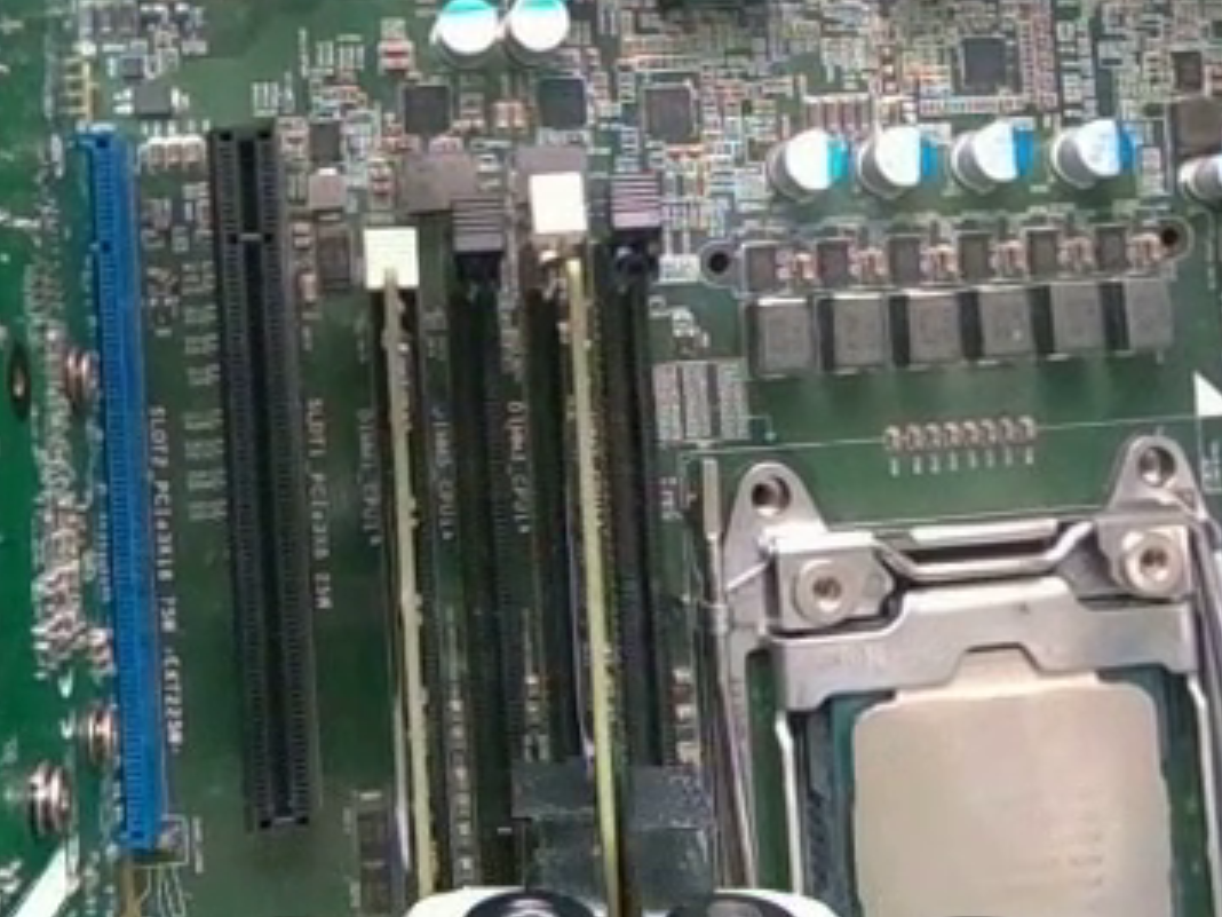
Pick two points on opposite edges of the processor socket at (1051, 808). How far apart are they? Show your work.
True span ≈ 4.3 cm
Opposite edges: (856, 808), (1168, 808)
Span in the image = 1168 - 856 = 312 px
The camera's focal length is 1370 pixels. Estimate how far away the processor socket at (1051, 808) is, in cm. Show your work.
Depth = focal length × true span / span in the image = 1370 × 4.3 / 312 = 18.9 cm
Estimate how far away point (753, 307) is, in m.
0.184
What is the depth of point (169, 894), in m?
0.178
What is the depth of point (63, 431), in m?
0.149
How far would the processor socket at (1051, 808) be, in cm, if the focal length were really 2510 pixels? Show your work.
Depth = focal length × true span / span in the image = 2510 × 4.3 / 312 = 34.6 cm
